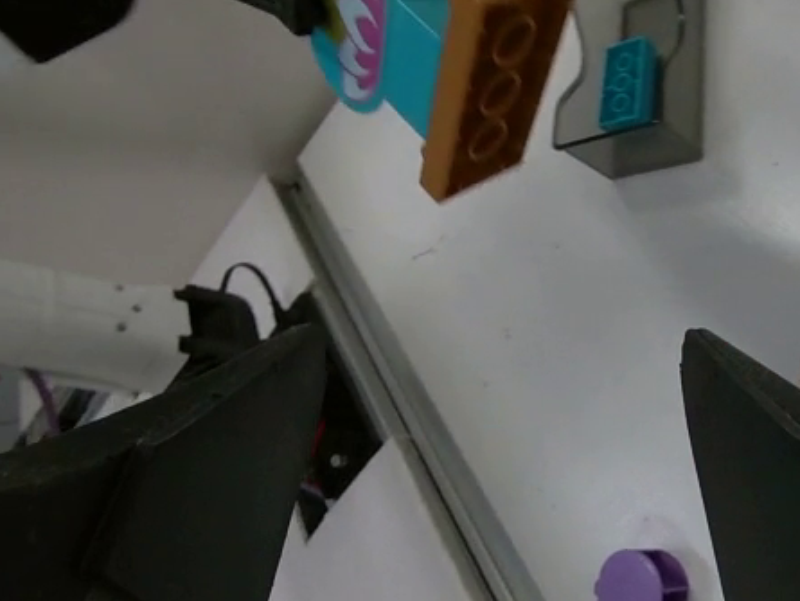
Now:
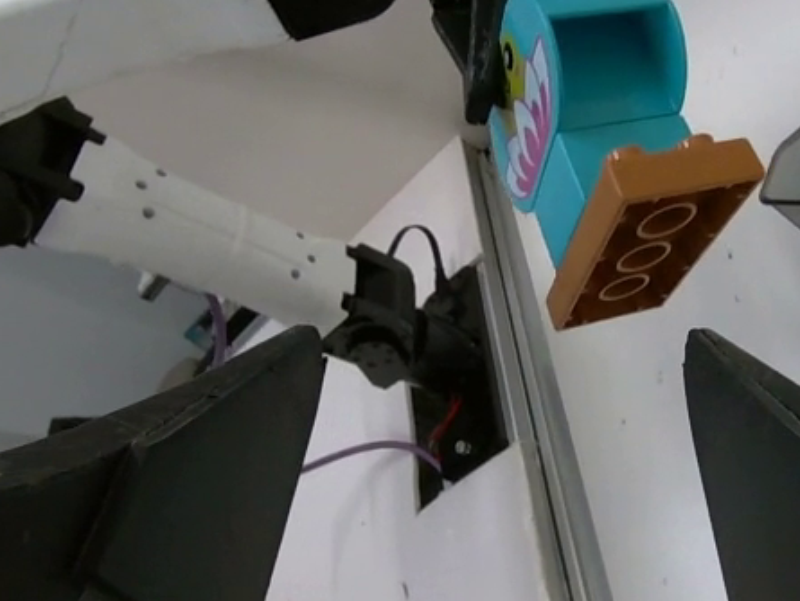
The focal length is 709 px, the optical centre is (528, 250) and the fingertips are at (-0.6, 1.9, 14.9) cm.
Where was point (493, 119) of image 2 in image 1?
[317, 39]
